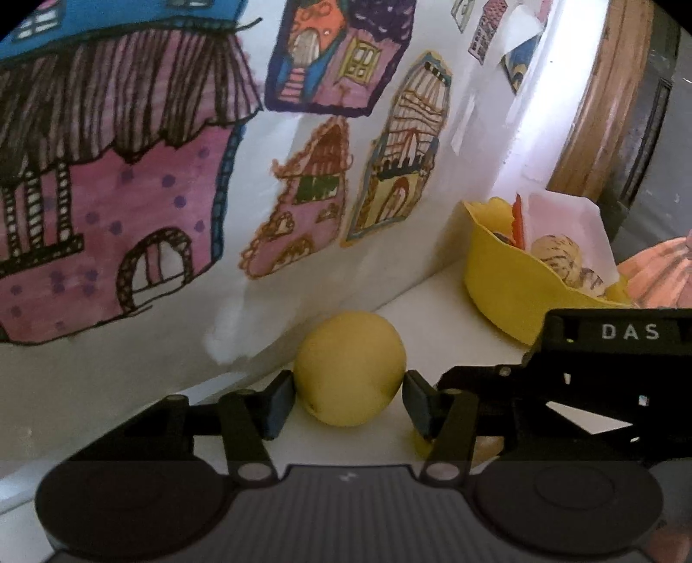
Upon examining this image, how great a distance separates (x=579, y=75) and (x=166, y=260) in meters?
0.51

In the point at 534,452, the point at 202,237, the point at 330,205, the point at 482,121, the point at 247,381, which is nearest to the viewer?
the point at 534,452

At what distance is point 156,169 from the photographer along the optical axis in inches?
2.28

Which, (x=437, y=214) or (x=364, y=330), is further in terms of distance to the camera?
(x=437, y=214)

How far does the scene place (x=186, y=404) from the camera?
9.1 cm

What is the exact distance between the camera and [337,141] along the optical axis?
0.10 m

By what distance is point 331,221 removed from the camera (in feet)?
0.40

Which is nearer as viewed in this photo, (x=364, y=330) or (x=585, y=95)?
(x=364, y=330)

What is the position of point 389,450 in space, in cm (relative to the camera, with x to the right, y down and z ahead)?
(2.3, 8.1, 15.9)

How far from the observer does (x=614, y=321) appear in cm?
7.4

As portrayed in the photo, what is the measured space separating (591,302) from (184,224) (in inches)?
10.98

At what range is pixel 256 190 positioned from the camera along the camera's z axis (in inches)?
3.24

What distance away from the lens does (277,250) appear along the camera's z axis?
10.5 cm

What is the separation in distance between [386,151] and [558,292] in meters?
0.19

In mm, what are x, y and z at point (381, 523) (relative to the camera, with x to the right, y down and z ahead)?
(6, 37, 43)

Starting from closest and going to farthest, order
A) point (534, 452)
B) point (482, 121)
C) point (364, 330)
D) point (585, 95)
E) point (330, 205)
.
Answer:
point (534, 452) < point (330, 205) < point (364, 330) < point (482, 121) < point (585, 95)

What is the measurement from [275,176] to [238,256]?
0.087 ft

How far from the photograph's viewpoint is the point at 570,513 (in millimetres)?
37

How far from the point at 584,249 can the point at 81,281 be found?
0.38m

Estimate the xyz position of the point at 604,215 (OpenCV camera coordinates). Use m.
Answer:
(0.500, -0.164, 0.460)

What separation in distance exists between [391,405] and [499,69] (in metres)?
0.27

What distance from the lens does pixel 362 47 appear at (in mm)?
75

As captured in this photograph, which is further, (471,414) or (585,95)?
(585,95)
